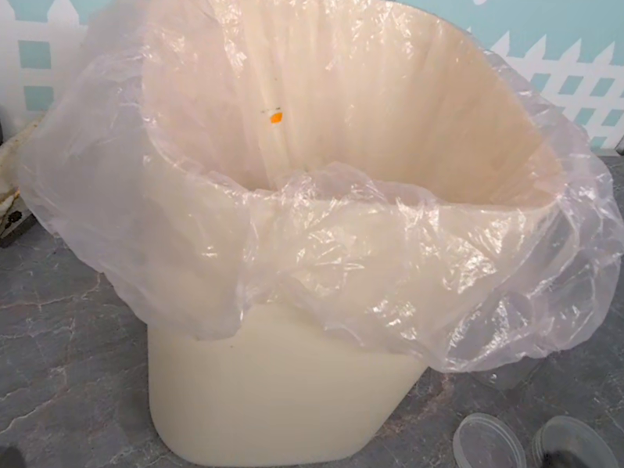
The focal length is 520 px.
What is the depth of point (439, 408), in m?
0.447
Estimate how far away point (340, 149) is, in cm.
41.5
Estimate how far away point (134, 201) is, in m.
0.211
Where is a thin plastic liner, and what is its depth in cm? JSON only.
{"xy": [288, 143], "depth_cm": 42.3}
